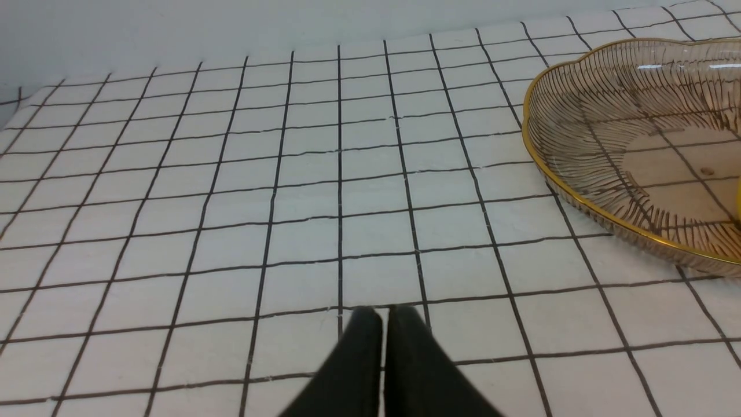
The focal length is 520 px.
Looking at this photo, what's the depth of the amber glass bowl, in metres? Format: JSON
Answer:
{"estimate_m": 0.396}
